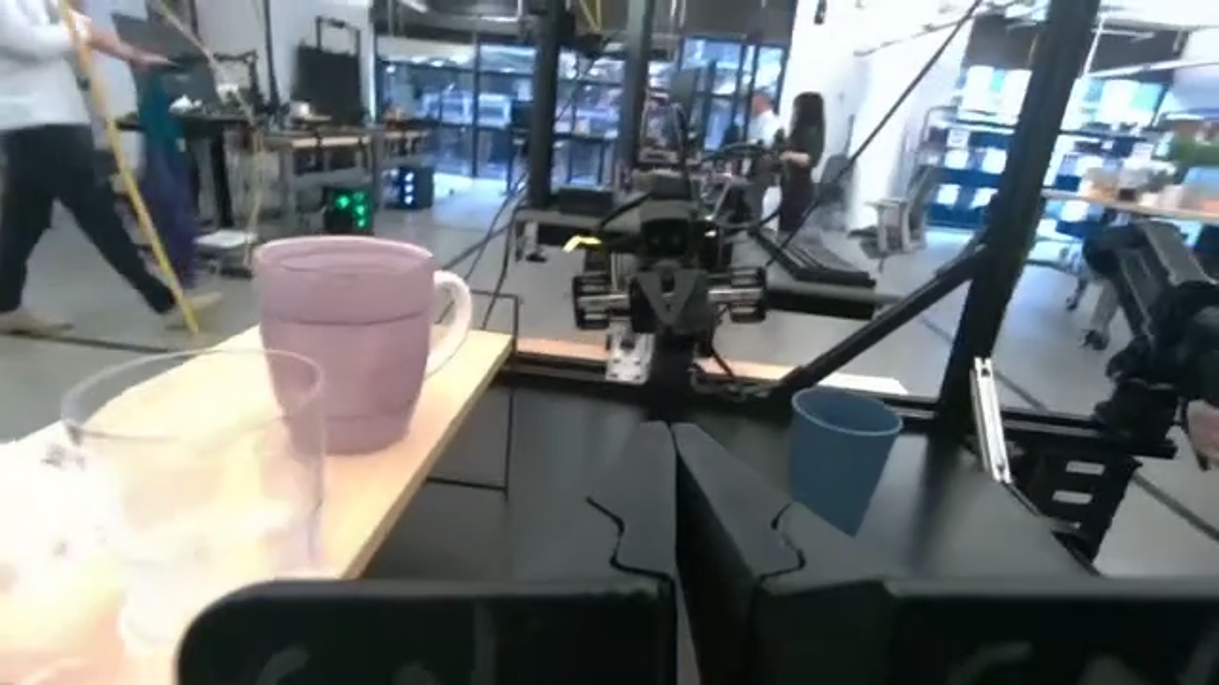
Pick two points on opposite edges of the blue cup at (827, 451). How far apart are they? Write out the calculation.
Physical size: about 7.9 cm
Edges: (789, 436), (883, 475)
Apparent size = sqrt((883 - 789)^2 + (475 - 436)^2) = 102 px
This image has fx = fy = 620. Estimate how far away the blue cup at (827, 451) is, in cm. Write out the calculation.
Distance = focal length * physical size / apparent size = 620 * 7.9 / 102 = 48.0 cm
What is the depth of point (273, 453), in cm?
20.6
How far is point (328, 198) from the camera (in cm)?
483.6
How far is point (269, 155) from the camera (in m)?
4.593
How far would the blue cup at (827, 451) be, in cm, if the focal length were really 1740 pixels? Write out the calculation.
Distance = focal length * physical size / apparent size = 1740 * 7.9 / 102 = 134.8 cm
